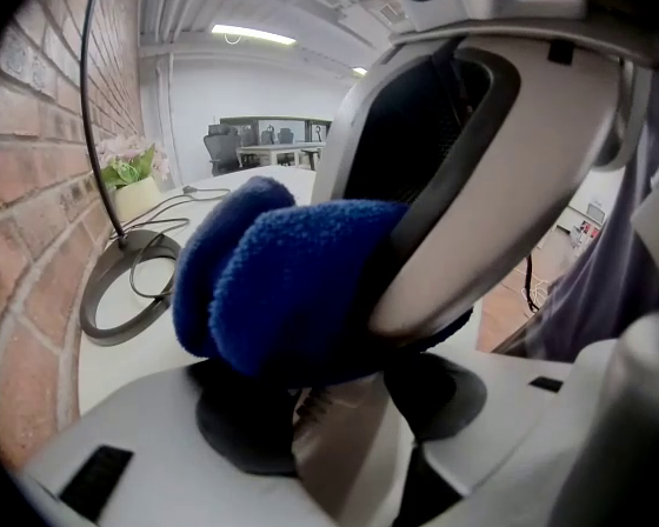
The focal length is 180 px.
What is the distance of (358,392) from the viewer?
0.09m

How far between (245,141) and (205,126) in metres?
0.90

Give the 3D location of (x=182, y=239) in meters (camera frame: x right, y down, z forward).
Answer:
(-0.213, -0.032, 0.218)

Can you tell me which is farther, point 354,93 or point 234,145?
point 234,145

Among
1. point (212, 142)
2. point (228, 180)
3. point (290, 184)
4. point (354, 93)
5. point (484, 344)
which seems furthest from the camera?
point (212, 142)

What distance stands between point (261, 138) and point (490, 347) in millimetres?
4718

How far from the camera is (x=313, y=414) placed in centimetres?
8.2

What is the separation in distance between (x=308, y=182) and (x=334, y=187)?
41.0 centimetres

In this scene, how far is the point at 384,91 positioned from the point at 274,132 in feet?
14.76

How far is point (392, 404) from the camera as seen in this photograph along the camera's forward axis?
8.4 cm

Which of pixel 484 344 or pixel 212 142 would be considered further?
pixel 212 142

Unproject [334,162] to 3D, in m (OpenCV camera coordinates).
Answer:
(0.002, -0.049, 0.079)

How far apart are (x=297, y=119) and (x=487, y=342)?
5003mm

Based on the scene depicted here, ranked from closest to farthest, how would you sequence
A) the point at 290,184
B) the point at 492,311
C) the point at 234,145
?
the point at 290,184
the point at 492,311
the point at 234,145

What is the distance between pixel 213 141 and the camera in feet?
6.53

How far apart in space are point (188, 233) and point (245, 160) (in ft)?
10.10

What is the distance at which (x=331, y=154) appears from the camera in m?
0.08

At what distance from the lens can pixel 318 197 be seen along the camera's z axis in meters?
0.09

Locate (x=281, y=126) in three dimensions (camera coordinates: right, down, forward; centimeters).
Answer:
(-112.5, -308.3, 331.8)

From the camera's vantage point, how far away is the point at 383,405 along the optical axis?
0.275 feet

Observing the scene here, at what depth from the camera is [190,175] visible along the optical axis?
254.0cm

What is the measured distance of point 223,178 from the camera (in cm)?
52.8

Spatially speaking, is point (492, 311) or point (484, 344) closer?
point (484, 344)
